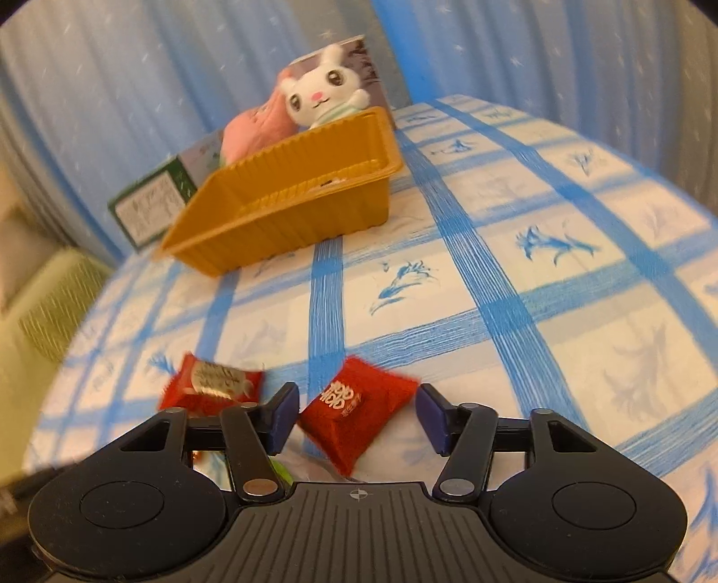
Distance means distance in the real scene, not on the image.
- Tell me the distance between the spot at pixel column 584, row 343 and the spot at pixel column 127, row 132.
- Around 1230 mm
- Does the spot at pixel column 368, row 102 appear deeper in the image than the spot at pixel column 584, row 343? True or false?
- True
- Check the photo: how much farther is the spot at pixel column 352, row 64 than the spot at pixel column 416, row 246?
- Around 172 mm
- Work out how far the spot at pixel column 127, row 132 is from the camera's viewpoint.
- Around 783 mm
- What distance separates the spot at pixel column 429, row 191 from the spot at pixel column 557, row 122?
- Around 572 mm
